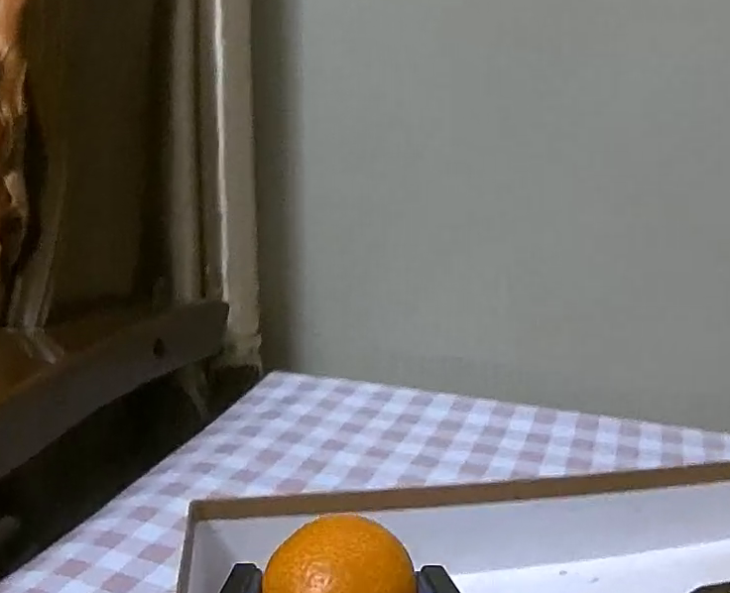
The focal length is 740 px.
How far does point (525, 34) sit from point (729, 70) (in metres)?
0.152

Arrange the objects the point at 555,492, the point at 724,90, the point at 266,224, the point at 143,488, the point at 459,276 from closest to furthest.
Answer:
the point at 555,492 < the point at 143,488 < the point at 724,90 < the point at 459,276 < the point at 266,224

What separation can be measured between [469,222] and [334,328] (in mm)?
148

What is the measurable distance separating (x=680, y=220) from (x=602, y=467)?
0.647 feet

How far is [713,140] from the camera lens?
1.587 feet

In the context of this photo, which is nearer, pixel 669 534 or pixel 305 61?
pixel 669 534

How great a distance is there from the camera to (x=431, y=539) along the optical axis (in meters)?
0.307

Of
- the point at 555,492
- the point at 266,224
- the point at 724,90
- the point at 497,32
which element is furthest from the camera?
the point at 266,224

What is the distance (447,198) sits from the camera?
22.35 inches

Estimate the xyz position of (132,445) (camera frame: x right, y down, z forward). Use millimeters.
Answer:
(-162, 101, 491)

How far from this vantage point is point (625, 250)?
524 mm

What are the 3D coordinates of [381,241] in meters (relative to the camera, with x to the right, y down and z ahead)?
(0.013, -0.044, 0.594)

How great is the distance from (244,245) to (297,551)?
47.4 cm

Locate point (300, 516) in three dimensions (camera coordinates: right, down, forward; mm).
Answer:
(-27, 91, 298)

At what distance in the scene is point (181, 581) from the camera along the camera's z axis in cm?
23.8

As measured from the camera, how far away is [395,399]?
536 mm

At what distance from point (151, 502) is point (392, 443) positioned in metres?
0.158

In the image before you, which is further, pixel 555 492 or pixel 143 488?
pixel 143 488

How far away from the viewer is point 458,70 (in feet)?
1.786

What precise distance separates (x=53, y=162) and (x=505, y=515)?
0.368 m

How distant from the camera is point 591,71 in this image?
0.508 m

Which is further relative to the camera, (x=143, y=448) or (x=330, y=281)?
(x=330, y=281)

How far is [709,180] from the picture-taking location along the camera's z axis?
490mm
